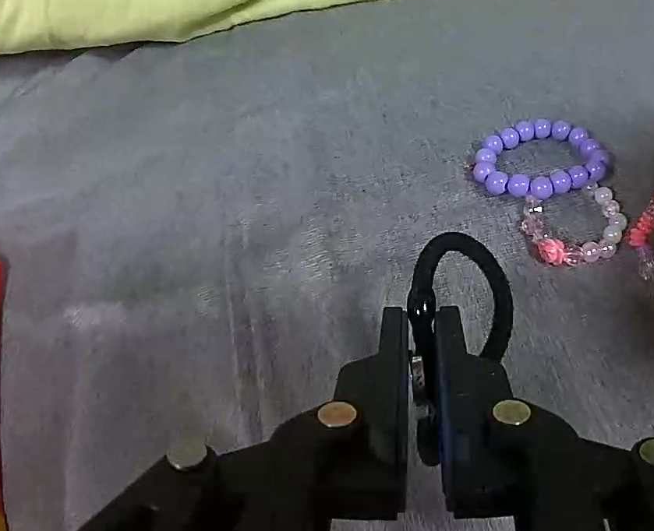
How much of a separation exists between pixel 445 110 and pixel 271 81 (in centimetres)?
10.5

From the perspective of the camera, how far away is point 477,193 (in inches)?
7.69

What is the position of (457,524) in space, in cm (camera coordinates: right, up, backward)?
(3.6, -8.3, -13.0)

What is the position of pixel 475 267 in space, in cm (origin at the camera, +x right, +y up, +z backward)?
(5.7, -0.1, -17.8)

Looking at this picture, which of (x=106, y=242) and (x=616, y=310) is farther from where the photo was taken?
(x=106, y=242)

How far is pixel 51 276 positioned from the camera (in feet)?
0.709

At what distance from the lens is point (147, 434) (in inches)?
6.59

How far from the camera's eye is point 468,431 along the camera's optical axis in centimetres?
7.9

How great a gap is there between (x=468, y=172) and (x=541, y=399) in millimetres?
105

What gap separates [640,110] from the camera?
203mm

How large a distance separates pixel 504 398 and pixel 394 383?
22 millimetres

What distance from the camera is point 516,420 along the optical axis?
77mm

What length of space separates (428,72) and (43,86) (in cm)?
29.2

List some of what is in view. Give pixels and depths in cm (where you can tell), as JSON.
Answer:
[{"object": "purple bead bracelet", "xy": [539, 158]}, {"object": "pink rose", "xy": [569, 236], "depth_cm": 17.5}, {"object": "grey blanket", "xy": [227, 162], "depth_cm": 23.4}, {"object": "black elastic band", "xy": [495, 278]}]

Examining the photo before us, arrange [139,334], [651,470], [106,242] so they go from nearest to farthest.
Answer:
[651,470] → [139,334] → [106,242]

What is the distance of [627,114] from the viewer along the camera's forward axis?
0.203 m

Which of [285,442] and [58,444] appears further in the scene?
[58,444]

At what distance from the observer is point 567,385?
0.476 ft
